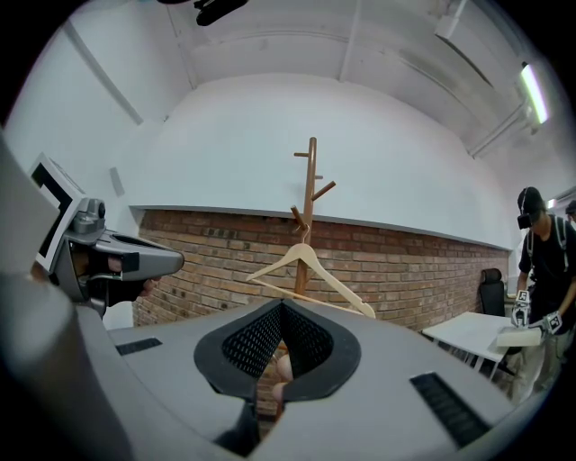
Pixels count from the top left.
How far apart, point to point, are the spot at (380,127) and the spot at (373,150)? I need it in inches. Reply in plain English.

The spot at (380,127) and the spot at (373,150) are 12 inches apart.

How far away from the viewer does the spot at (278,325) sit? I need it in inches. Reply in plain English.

In this image, the depth of the spot at (278,325) is roughly 4 inches.

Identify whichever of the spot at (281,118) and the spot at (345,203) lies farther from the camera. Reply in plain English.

Looking at the spot at (281,118) and the spot at (345,203), the one further back is the spot at (281,118).

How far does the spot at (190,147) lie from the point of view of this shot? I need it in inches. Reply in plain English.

The depth of the spot at (190,147) is 29 inches.

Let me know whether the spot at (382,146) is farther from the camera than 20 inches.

Yes.

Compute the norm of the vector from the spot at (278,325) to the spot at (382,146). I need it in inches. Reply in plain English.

The estimated distance from the spot at (382,146) to the spot at (278,325) is 43 inches.

